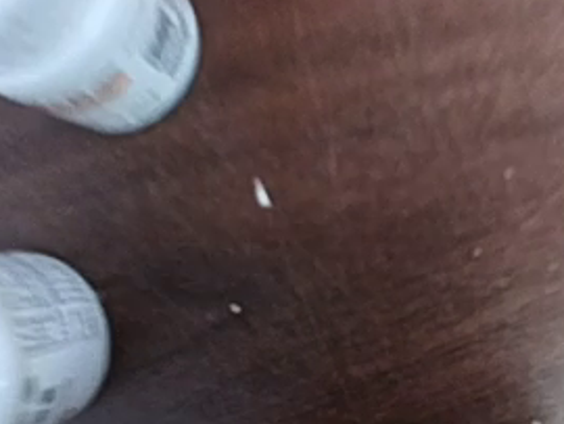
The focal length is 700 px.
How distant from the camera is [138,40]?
0.107 metres

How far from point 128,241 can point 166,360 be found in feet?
0.078

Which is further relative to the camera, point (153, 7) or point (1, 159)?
point (1, 159)

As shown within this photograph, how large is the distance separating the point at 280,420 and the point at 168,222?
0.043 m

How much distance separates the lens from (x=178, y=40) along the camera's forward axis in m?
0.123

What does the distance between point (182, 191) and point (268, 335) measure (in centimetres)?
3.1

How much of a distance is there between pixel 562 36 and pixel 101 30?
0.083 metres

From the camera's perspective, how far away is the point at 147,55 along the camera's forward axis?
0.113m

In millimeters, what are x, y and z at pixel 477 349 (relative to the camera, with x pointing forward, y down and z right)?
(122, 25, 35)

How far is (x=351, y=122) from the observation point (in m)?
0.128

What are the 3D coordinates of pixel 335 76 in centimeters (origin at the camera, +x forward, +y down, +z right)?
(12.9, -2.5, 1.0)

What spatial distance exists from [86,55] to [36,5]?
0.016 meters

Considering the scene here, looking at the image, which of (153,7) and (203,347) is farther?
(203,347)

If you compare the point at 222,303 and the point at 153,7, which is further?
the point at 222,303

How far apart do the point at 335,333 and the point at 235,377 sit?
2.1 cm

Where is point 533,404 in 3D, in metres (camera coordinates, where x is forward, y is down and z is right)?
(0.120, 0.036, 0.046)

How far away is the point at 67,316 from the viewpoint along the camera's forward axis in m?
0.119

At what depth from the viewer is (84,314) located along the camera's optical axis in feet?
0.411

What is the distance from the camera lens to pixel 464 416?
12.2 centimetres

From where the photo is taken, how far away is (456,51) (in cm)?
12.5

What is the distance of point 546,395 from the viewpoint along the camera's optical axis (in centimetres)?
12.0
